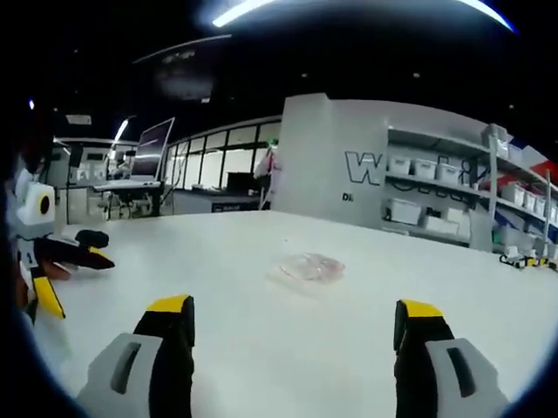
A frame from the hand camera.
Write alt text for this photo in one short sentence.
A wrist-camera view of an open gripper with yellow-tipped fingers over a white table, with shelves of white bins in the background.
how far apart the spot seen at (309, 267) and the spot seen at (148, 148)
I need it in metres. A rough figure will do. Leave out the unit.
0.8
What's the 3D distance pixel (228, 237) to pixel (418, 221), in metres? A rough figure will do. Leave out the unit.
2.3
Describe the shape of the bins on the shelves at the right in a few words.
Box-like, roughly rectangular
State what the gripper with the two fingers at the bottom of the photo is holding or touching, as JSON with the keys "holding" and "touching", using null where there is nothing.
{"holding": null, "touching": null}
